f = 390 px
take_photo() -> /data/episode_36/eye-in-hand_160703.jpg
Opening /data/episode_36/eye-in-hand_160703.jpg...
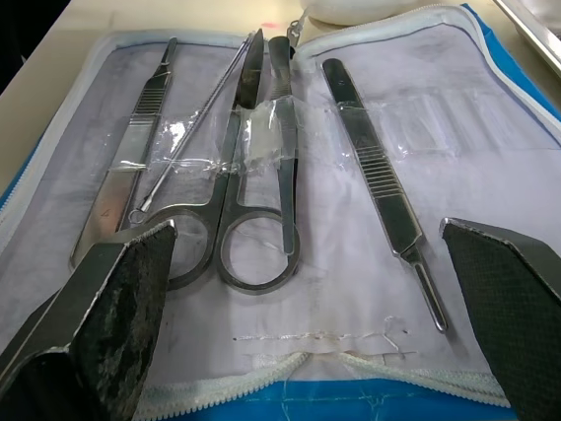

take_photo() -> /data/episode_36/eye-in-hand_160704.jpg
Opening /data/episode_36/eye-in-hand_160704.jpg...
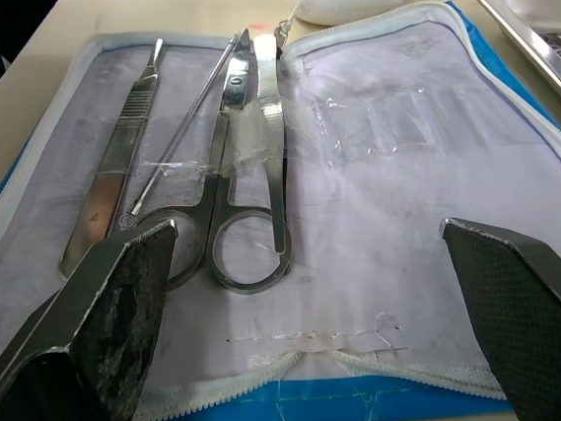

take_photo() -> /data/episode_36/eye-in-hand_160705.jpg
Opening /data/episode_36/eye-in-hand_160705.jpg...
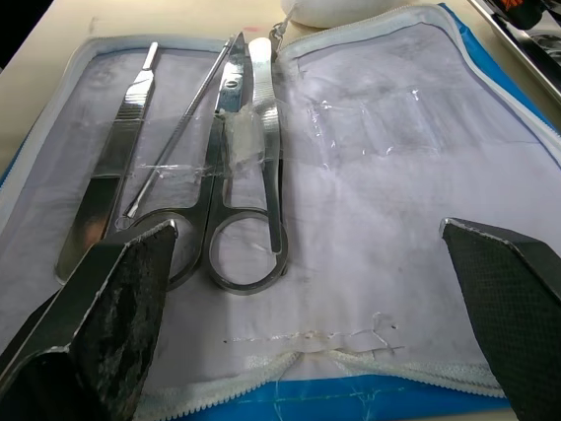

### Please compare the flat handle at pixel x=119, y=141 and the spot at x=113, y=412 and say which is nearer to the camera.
spot at x=113, y=412

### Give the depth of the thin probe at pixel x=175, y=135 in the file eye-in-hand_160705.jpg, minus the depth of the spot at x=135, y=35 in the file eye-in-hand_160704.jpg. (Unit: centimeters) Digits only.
-4.2

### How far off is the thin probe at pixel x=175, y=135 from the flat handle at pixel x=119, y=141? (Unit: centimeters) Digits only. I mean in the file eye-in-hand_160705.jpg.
1.8

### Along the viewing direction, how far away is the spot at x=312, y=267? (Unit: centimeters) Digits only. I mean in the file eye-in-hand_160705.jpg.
9.2

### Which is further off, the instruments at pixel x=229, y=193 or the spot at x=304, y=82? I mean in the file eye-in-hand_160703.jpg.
spot at x=304, y=82

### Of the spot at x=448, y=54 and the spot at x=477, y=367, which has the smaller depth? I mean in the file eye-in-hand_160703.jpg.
spot at x=477, y=367

